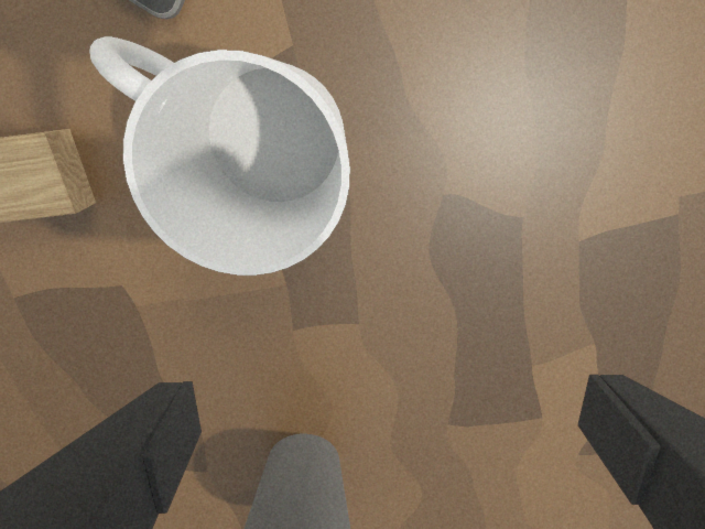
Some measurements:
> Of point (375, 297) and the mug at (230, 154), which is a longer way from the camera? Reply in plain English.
Point (375, 297) sits farther back.
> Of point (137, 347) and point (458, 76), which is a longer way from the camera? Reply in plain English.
Point (137, 347) sits farther back.
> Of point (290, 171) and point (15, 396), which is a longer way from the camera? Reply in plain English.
Point (15, 396) sits farther back.
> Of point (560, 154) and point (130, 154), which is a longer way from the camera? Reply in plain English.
Point (560, 154) sits farther back.
